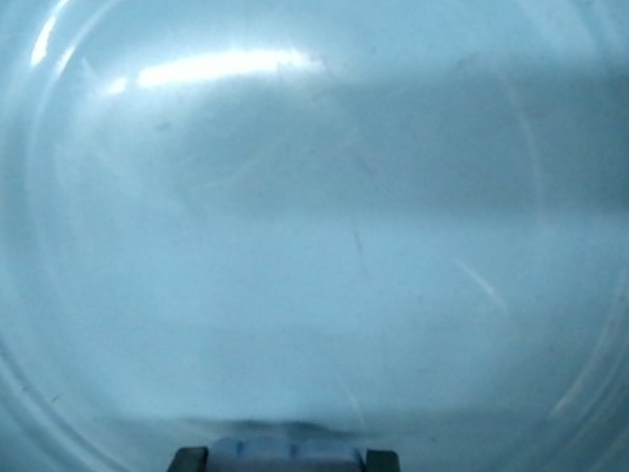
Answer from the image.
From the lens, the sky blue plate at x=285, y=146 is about six inches away.
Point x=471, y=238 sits six inches from the camera.
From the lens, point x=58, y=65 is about six inches away.
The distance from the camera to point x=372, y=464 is six inches.
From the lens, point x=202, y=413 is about seven inches away.
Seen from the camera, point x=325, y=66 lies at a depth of six inches.
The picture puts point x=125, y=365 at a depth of seven inches.
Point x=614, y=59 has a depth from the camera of five inches.
